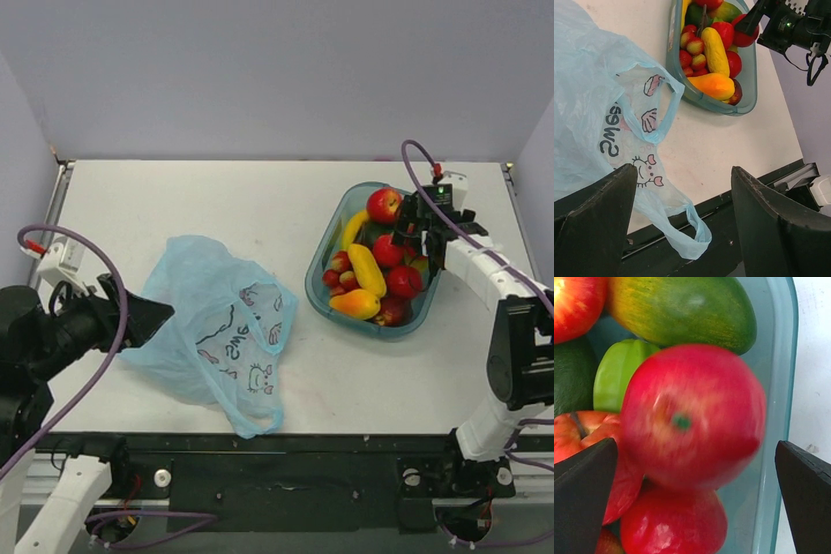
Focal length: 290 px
What's the camera depth reading for the spot at pixel (694, 305) in cm? A rough figure will do. Just the number.
17

Find which of the spot at pixel (691, 449) and the green-orange mango at (680, 297) lies farther from the camera.
green-orange mango at (680, 297)

What's the range from the camera to the spot at pixel (697, 549) in cm? A rough figure will do. Just the number.
19

Let me know the depth of the blurred red apple at (693, 414). I need it in cm. A rough figure will do. Just the number.
13

